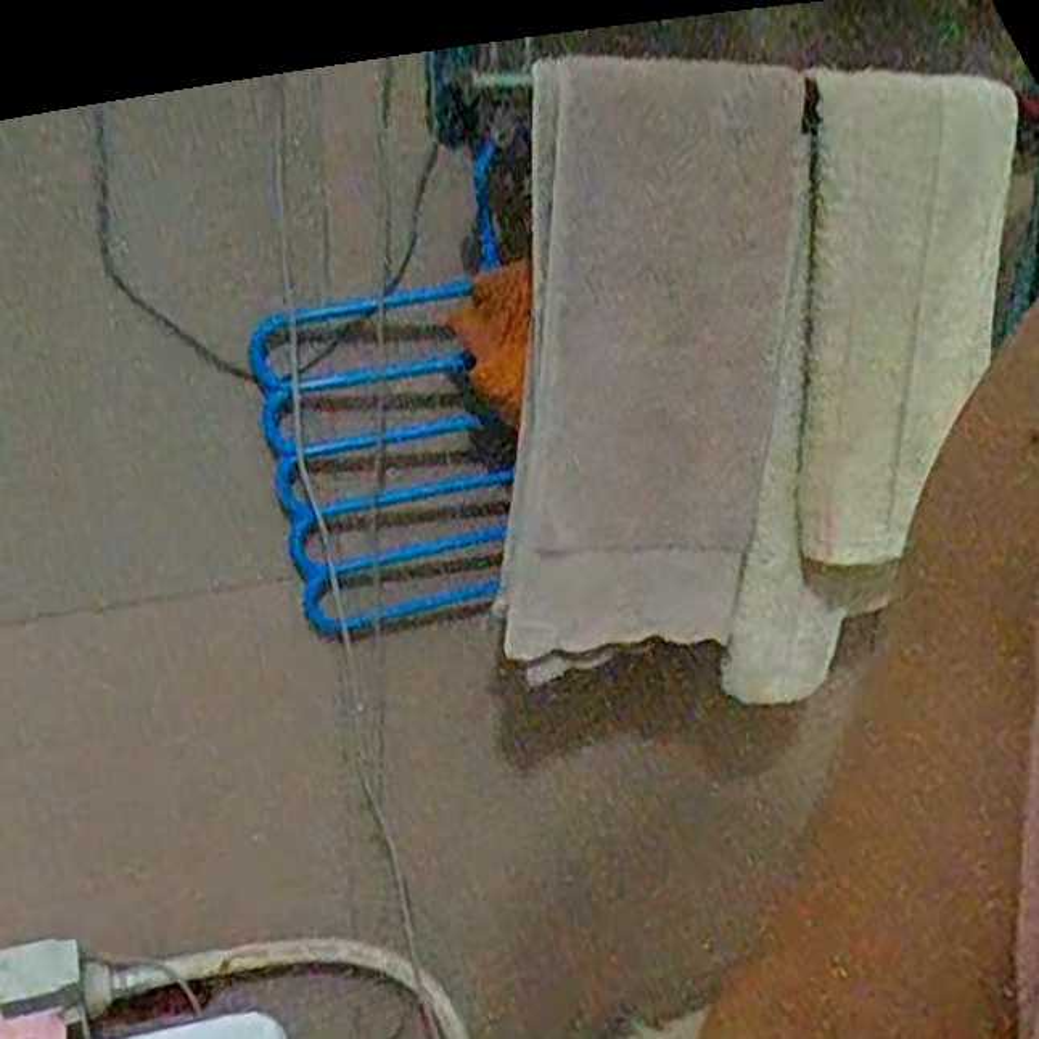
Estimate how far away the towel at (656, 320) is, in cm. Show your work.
Edges: (672, 59), (636, 640)
Actual span ~ 33.4 cm
Span in pixels = sqrt((672 - 636)**2 + (640 - 59)**2) = 582 px
Focal length ~ 1060 px
Depth = focal length * actual span / span in pixels = 1060 * 33.4 / 582 = 60.8 cm
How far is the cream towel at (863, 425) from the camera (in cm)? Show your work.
Edges: (892, 73), (797, 703)
Actual span ~ 40.5 cm
Span in pixels = sqrt((892 - 797)**2 + (703 - 73)**2) = 637 px
Depth = focal length * actual span / span in pixels = 1060 * 40.5 / 637 = 67.4 cm
